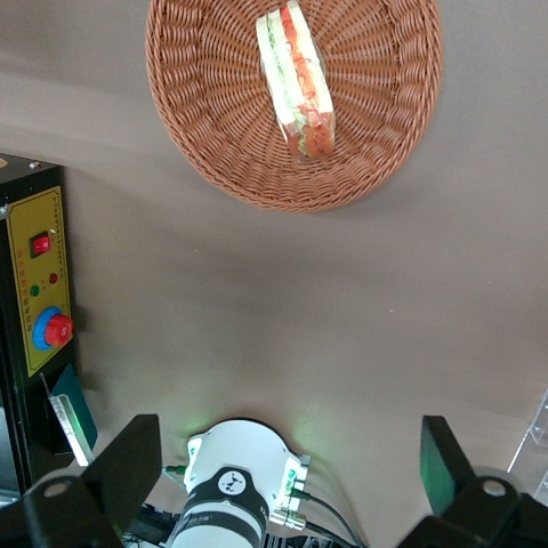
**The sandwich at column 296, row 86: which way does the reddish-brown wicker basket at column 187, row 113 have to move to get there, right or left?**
Right.

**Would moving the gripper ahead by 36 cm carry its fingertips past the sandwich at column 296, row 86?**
Yep.

